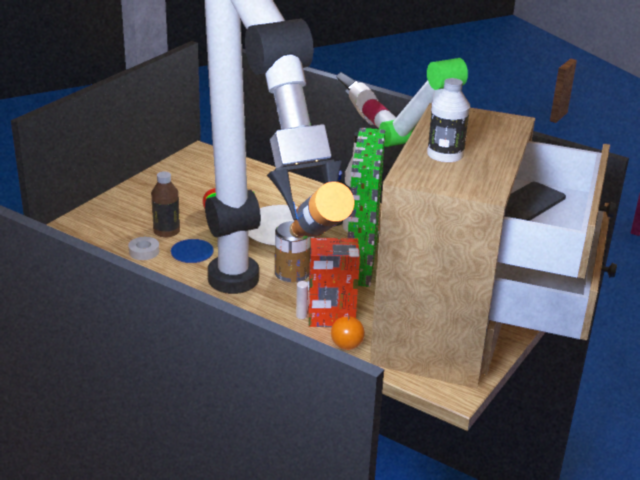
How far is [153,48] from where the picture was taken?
466.7cm

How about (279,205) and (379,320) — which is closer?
(379,320)

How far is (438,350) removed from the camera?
70.96 inches

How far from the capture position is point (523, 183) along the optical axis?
1.94 meters

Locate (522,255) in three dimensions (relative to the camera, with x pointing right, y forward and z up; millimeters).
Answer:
(337, 1683, -26)

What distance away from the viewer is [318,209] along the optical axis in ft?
4.96

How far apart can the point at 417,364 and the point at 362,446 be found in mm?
490

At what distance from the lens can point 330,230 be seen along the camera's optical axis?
2271 millimetres

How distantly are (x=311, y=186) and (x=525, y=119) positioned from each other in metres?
0.68

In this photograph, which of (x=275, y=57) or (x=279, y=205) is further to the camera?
(x=279, y=205)

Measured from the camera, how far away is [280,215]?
7.557 ft

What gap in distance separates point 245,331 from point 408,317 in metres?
0.47

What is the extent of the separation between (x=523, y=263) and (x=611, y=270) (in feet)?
0.71

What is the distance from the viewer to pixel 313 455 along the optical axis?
4.679 feet

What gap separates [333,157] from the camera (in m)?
2.53

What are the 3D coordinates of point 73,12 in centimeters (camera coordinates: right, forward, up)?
(-114.5, 469.9, 105.7)

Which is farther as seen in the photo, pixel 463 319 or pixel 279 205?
pixel 279 205
